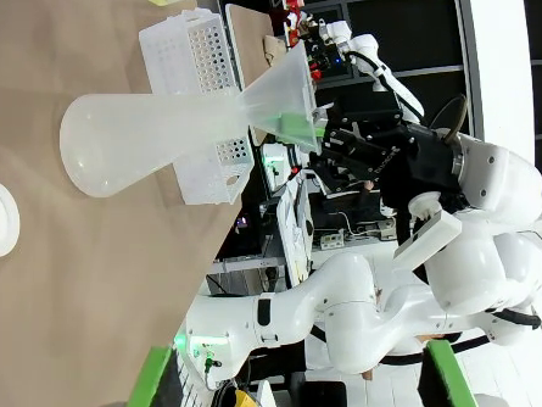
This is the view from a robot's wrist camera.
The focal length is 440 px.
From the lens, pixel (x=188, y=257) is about 640 millimeters away.
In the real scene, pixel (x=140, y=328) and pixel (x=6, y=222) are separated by 229 millimeters, point to point.
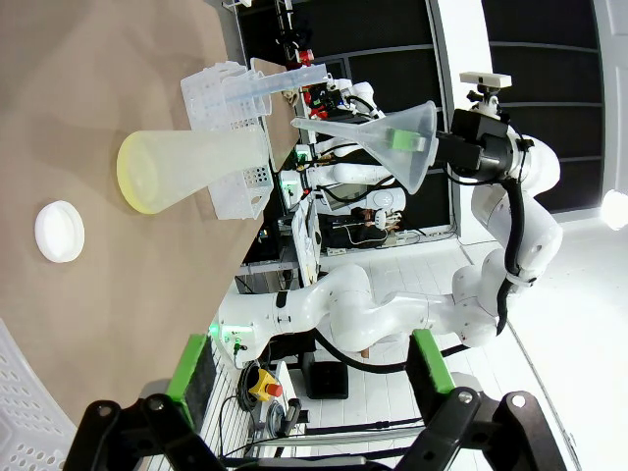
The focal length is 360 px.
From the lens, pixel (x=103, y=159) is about 333 millimeters away.
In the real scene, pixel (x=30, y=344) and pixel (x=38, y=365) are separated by 18 millimeters, point to point.
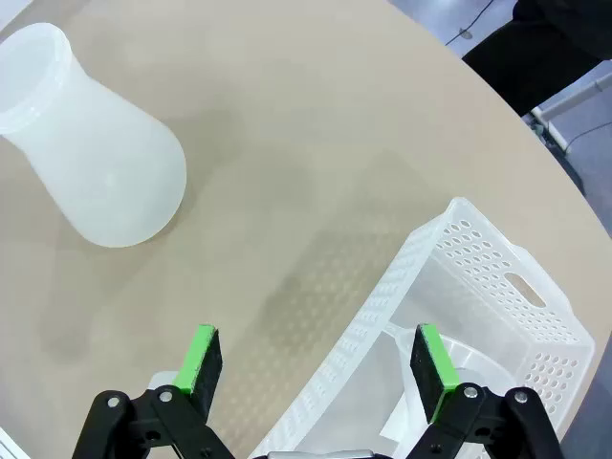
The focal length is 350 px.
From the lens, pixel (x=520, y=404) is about 83 millimeters away.
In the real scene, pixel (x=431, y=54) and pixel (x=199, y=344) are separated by 350 millimeters, point to point.
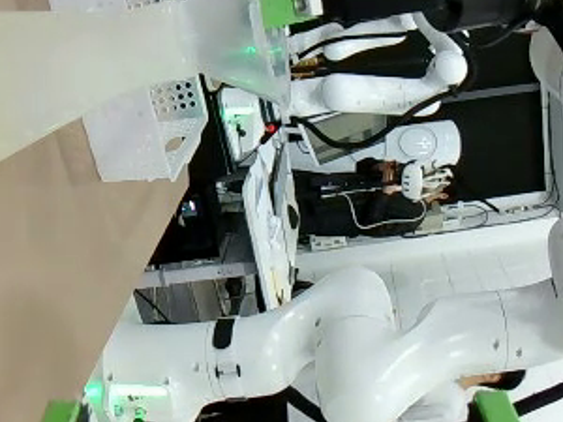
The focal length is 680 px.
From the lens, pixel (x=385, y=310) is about 872 millimeters away.
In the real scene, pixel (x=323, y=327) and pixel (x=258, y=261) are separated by 1215 millimeters, point to point.
